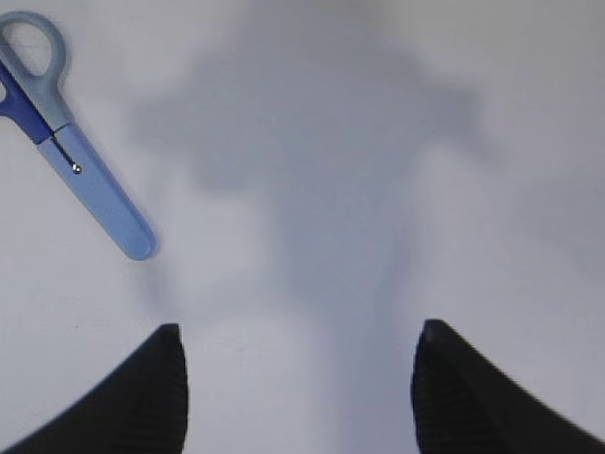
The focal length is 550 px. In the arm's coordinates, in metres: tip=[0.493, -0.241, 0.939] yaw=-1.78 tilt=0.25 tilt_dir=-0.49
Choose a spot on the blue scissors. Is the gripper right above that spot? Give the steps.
Blue scissors: at (48, 129)
Where the gripper would land: (270, 219)
Gap right in the picture ≈ -0.099 m
Gap up in the picture ≈ 0.042 m
Picture right, in the arm's axes = (cos(yaw), sin(yaw)) = (cos(-1.78), sin(-1.78)) = (-0.208, -0.978)
Picture up, in the arm's axes = (-sin(yaw), cos(yaw)) = (0.978, -0.208)
Move = gap right × picture right + gap up × picture up = -0.099 × (-0.208, -0.978) + 0.042 × (0.978, -0.208) = (0.062, 0.088) m
New position = tip + move = (0.493, -0.241) + (0.062, 0.088) = (0.555, -0.153) m
Length of the move = √(0.062² + 0.088²) = 0.108 m
Lined up (within 0.02 m)? 0.108 ≥ 0.02, so no
